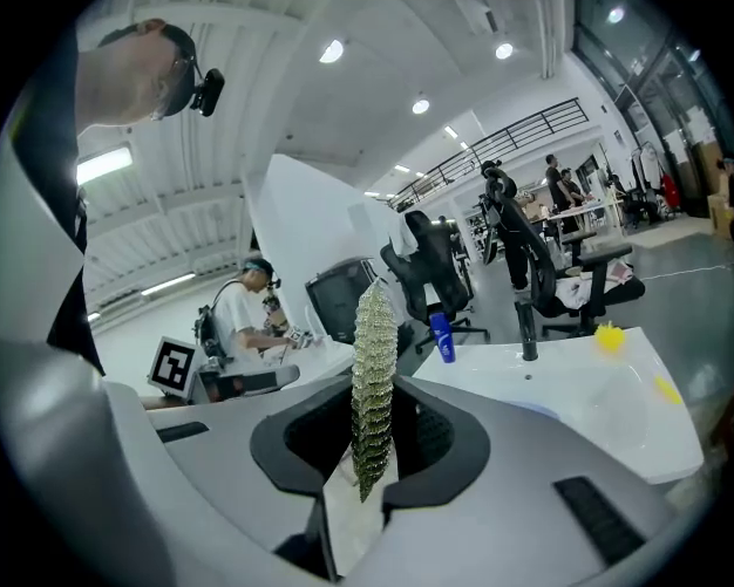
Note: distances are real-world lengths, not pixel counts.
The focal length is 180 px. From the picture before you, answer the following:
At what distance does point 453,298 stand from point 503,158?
5.729m

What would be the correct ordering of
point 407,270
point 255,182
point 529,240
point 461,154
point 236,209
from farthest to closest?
point 461,154 → point 236,209 → point 255,182 → point 407,270 → point 529,240

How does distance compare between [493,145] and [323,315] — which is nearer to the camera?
[323,315]

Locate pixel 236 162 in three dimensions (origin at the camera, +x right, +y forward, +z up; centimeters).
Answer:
(-150.9, 147.9, 148.8)

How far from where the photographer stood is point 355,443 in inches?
3.05

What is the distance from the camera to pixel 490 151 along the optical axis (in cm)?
374.4

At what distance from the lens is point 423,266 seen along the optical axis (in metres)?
1.221

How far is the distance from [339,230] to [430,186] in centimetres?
498.4

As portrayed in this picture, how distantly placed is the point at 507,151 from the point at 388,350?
263.99 inches

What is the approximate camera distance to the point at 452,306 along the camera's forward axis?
1205 mm

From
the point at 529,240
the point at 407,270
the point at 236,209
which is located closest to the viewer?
the point at 529,240

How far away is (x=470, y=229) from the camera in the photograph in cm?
499.8

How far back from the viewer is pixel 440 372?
21.12 inches

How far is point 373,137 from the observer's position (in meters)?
4.439

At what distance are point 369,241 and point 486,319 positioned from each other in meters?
1.812

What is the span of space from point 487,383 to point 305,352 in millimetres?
1171

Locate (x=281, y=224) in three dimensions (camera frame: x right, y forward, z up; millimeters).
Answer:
(-938, 1771, 756)

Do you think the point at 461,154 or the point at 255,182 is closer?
the point at 255,182

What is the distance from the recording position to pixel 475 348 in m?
0.548

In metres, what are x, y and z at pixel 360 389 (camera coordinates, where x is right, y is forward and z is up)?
(-0.003, 0.081, -0.047)

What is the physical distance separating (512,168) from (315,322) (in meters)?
6.252

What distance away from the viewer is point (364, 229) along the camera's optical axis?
99.18 inches
